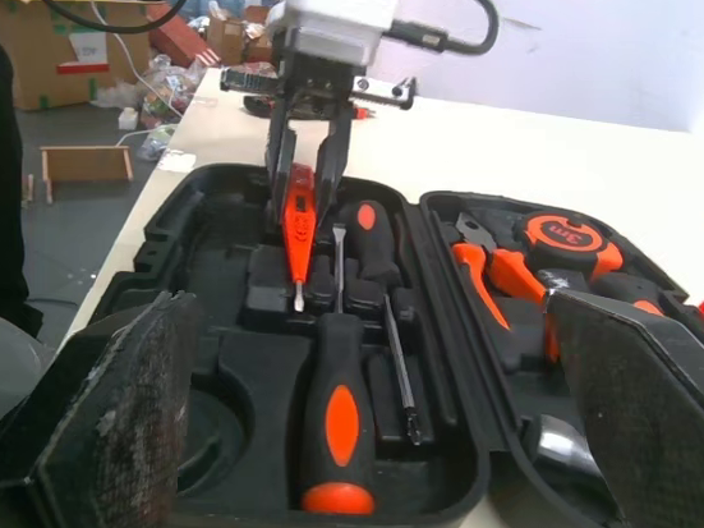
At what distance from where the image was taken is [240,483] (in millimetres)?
149

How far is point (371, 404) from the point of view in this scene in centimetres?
18.8

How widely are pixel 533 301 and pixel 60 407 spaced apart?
0.231 meters

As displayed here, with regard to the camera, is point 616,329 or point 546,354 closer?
point 616,329

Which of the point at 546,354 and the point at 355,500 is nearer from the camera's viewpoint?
the point at 355,500

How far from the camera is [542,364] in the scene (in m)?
0.223

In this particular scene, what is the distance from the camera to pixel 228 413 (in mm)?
178

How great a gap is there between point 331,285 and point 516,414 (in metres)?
0.100

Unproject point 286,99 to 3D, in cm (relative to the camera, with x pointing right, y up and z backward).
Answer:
(-3.5, 8.7, -26.3)

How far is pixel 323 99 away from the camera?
0.874 ft

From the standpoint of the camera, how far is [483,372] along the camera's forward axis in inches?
7.82

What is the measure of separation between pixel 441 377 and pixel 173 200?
0.169m

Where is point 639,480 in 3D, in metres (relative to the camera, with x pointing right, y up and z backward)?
(0.041, -0.031, -0.073)

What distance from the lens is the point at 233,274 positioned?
0.834 feet

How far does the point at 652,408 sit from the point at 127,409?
70 mm

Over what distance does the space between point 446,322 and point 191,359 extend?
0.481 ft

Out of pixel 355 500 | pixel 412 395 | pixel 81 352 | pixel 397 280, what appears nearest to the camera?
pixel 81 352

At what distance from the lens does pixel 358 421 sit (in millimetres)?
171

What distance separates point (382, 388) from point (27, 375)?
294 mm

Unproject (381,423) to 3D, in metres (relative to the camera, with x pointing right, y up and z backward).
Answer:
(0.011, -0.058, -0.184)

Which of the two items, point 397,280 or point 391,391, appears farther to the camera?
point 397,280

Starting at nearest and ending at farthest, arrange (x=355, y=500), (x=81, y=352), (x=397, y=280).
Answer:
(x=81, y=352)
(x=355, y=500)
(x=397, y=280)

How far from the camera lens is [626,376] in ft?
0.246
